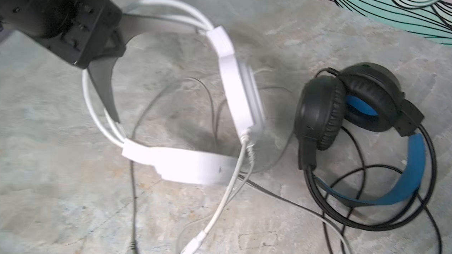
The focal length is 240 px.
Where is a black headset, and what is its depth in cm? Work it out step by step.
Location: (360, 96)
Edge pixels: (298, 157), (429, 138)
Size in pixels = √((429 - 298)² + (157 - 138)²) = 132 px
Real size ≈ 18.6 cm
Depth = focal length · real size / size in pixels = 240 · 18.6 / 132 = 33.8 cm
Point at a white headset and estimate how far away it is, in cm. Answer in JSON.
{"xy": [184, 165], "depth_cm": 24.0}
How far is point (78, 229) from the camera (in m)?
0.363
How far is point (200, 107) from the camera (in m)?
0.430
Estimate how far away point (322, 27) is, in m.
0.483
